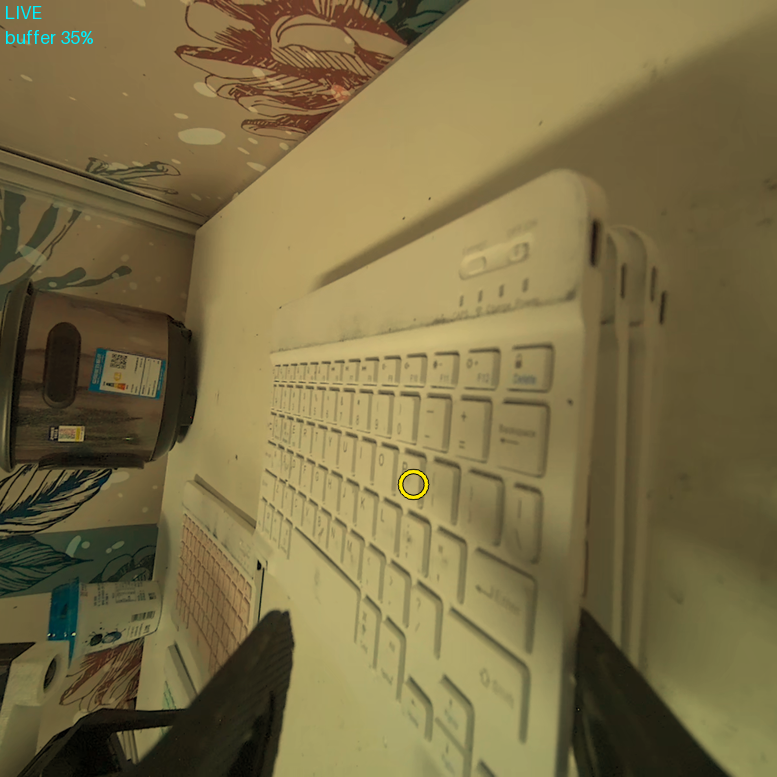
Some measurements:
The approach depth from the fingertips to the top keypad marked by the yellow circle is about 4.3 cm.
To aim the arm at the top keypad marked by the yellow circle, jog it 0.4 cm left and 0.3 cm up.
